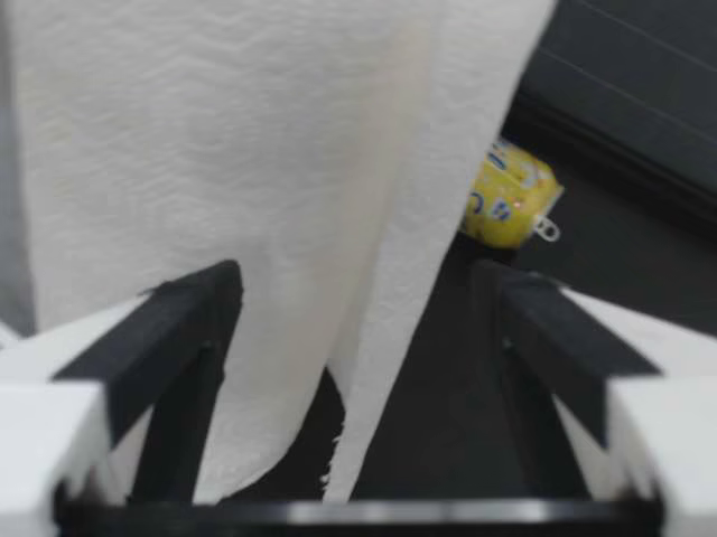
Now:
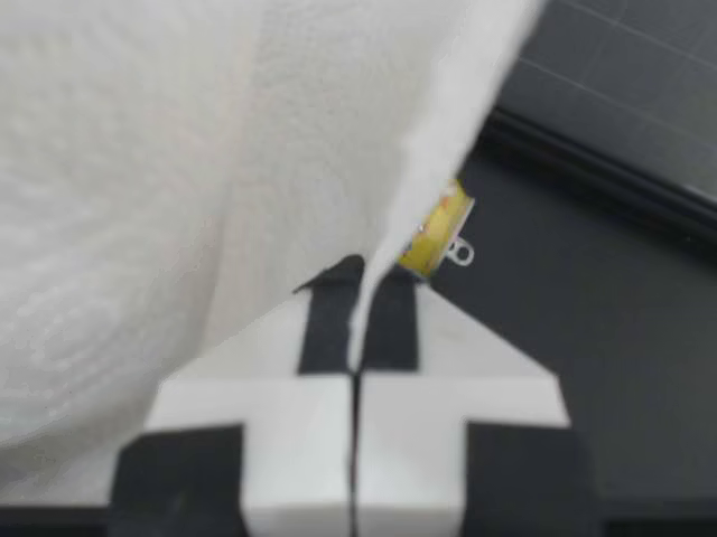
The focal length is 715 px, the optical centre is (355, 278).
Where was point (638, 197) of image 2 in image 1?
[704, 209]
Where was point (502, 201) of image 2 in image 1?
[582, 199]
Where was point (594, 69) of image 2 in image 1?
[673, 98]
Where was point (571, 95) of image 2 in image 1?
[651, 120]
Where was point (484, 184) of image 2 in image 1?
[567, 184]
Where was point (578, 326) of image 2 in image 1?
[640, 301]
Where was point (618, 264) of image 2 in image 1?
[681, 259]
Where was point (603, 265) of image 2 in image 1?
[667, 258]
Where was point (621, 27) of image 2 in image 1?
[700, 61]
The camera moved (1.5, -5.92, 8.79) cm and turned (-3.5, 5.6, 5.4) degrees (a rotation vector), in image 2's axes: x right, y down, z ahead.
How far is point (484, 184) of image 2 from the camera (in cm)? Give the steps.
Same point in image 1: (567, 184)
Lens distortion: small
Corrected for the turn = (567, 184) rotated by (3.5, -5.6, -5.4) degrees = (483, 126)
Parallax in y = 126 − 184 = -58 px
Pixels from centre = 126 − 278 = -152 px
Depth = (focal length × move down − pixels from centre × move ahead) / parallax = (715 × (-5.92) − (-152) × 8.79) / (-58) = (-4232.8 − (-1336.08)) / (-58) = -2896.72 / (-58) = 49.9 cm
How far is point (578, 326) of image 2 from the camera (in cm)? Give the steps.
Same point in image 1: (640, 301)
Lens distortion: small
Corrected for the turn = (640, 301) rotated by (3.5, -5.6, -5.4) degrees = (561, 234)
Parallax in y = 234 − 326 = -92 px
Pixels from centre = 234 − 278 = -44 px
Depth = (focal length × move down − pixels from centre × move ahead) / parallax = (715 × (-5.92) − (-44) × 8.79) / (-92) = (-4232.8 − (-386.76)) / (-92) = -3846.04 / (-92) = 41.8 cm
